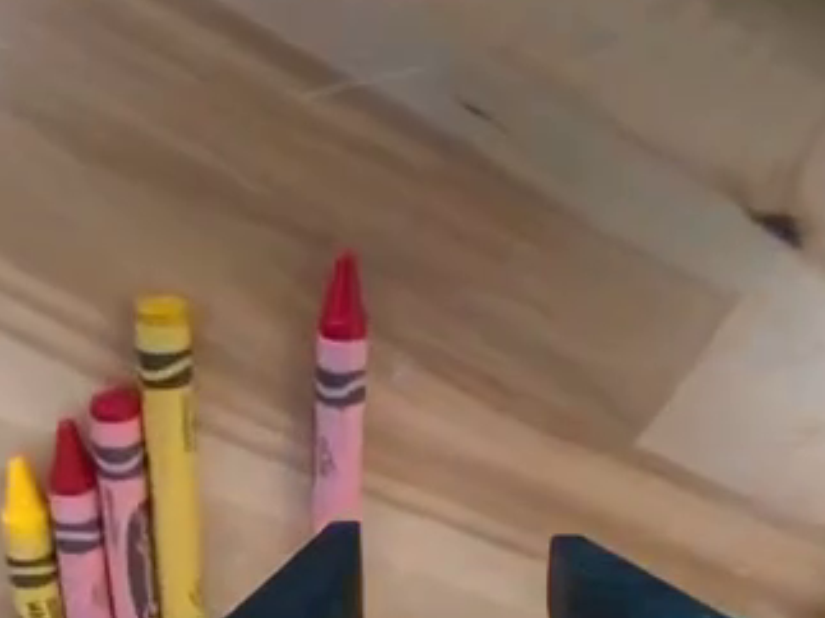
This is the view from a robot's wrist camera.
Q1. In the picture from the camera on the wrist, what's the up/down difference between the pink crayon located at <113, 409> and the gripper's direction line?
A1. 9 mm up.

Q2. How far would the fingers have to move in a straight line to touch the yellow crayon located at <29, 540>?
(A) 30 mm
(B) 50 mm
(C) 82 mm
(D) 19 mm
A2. C

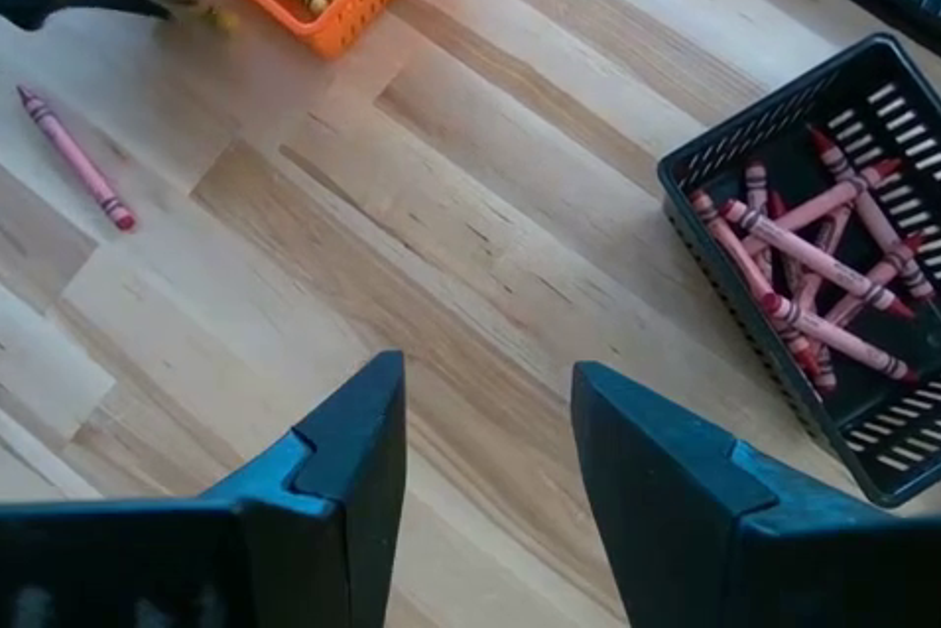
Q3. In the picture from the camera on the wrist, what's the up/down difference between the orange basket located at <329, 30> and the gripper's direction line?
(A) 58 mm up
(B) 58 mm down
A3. A

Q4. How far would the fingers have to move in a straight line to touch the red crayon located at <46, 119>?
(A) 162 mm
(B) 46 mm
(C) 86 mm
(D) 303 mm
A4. D

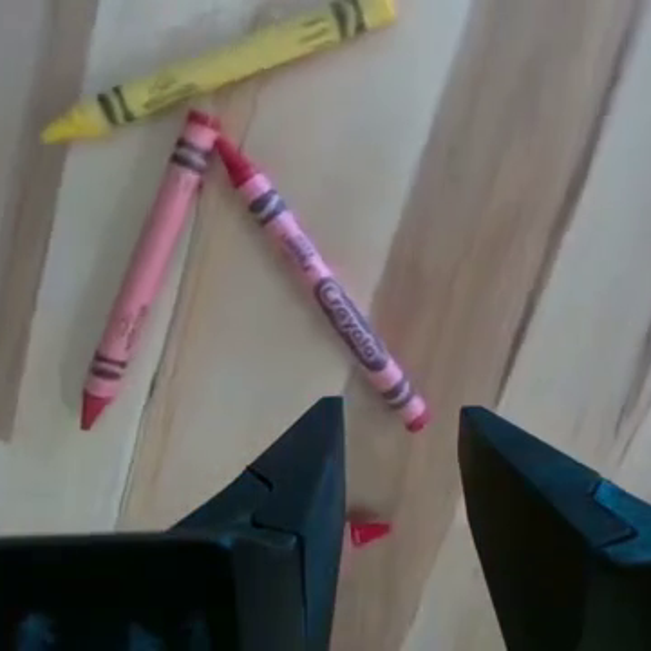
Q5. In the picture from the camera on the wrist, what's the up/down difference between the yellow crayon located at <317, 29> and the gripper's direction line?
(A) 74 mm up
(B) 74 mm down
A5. A

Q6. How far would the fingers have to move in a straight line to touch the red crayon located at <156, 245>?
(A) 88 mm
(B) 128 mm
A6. A

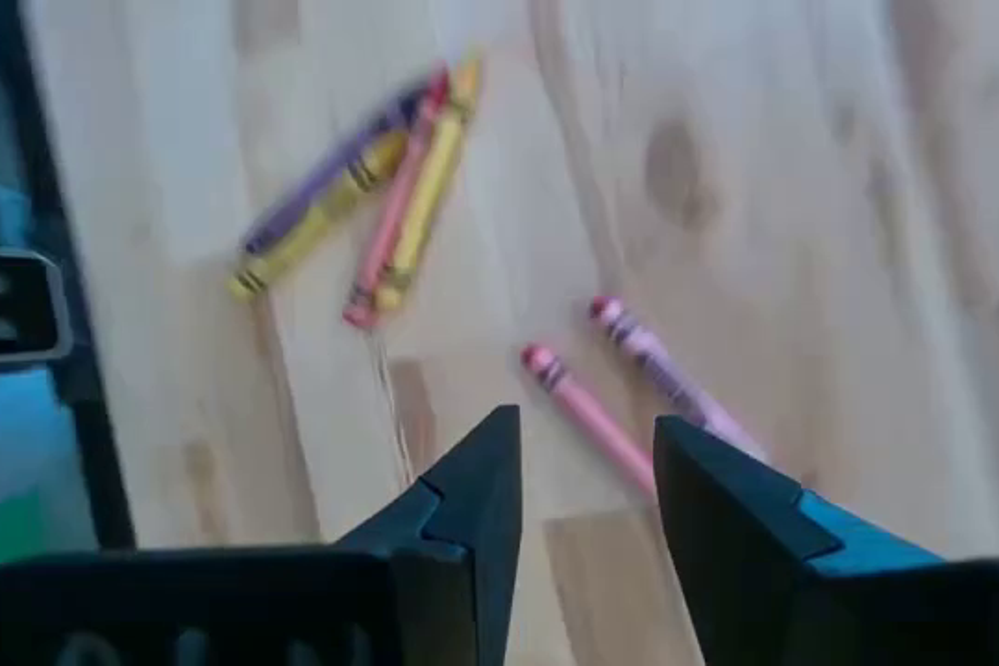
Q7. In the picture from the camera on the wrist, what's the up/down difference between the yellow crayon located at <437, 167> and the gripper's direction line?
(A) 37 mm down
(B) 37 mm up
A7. B

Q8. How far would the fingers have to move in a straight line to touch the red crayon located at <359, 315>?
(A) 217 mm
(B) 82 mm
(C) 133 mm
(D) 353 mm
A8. C

